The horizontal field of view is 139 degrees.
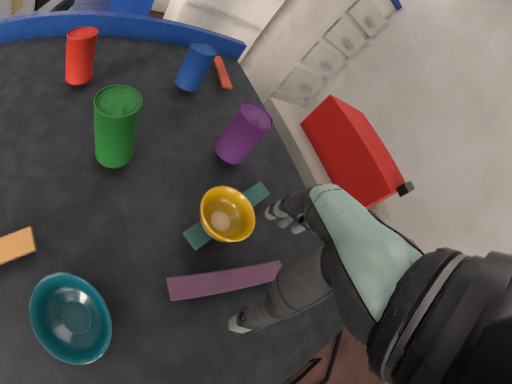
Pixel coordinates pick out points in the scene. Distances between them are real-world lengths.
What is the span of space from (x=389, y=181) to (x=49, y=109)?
3.135 ft

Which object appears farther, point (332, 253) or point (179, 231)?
point (179, 231)

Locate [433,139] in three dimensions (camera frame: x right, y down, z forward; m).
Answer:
(1.406, -0.416, 1.217)

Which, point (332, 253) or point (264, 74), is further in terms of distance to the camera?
point (264, 74)

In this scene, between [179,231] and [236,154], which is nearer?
[179,231]

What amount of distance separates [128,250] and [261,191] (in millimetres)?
240

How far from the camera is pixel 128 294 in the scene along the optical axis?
207 millimetres

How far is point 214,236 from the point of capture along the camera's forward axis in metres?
0.253

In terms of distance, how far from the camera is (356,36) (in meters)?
1.401

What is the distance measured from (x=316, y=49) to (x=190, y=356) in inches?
79.63

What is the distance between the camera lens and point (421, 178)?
1338 mm

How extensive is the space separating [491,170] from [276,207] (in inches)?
72.71

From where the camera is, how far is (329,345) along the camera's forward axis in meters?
1.364

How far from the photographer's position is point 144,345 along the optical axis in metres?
0.184

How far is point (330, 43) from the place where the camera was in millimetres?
1507

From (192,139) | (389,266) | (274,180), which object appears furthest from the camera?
(274,180)

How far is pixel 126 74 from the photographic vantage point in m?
0.365

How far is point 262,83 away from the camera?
80.47 inches

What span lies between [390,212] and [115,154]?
75.84 inches

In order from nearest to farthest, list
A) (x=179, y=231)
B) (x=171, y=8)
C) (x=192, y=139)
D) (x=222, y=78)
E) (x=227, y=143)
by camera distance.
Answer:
(x=179, y=231) → (x=227, y=143) → (x=192, y=139) → (x=222, y=78) → (x=171, y=8)

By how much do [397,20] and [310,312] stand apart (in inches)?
92.21

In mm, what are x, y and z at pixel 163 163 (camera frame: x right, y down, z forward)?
(-154, -47, 325)

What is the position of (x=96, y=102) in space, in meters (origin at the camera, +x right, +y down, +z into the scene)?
(-0.182, -0.102, 0.177)
